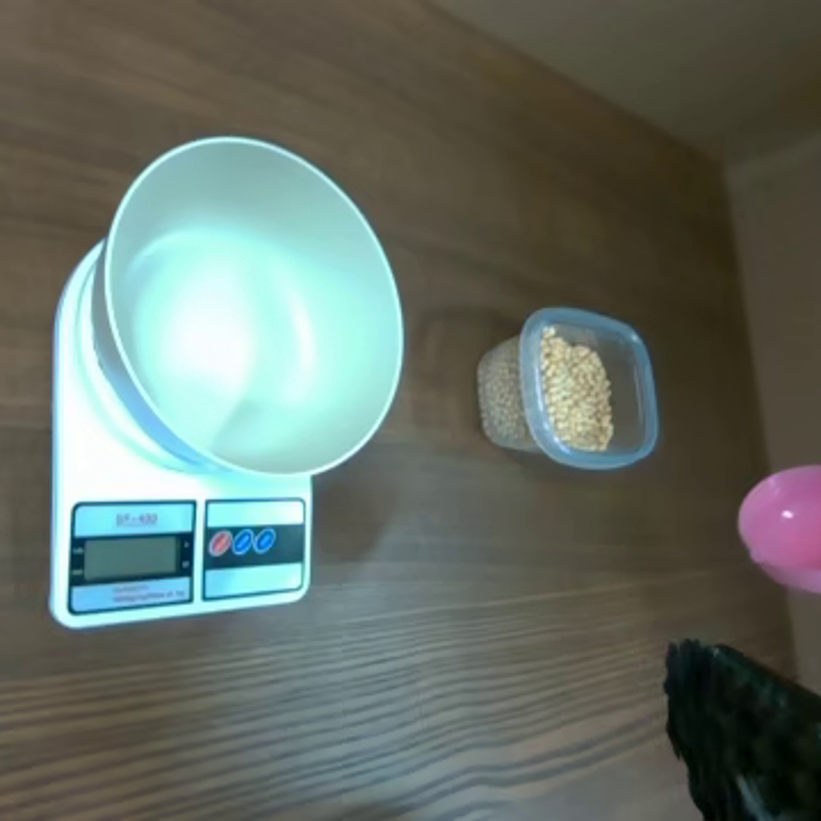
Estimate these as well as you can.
side-to-side offset of the pink scoop from fingertips
Use mm. A rough figure will do.
=> 273 right
What lateral correction lines the TCP up with the scale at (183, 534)? Use mm. A rough figure will do.
=> 86 left
Is it a move to the right to line the TCP up with the display? (Y/N)
=> N
What is the remaining forward travel for the fingers to reach the display? Use mm. A rough figure will do. Leave out the unit.
=> 233
How far is the scale from where the picture was taken? Use mm. A rough figure will do. Leave out the unit.
=> 398
How much does the wrist need to advance for the fingertips to be even with the pink scoop? Use mm. A rough figure will do. Leave out the unit.
=> 285
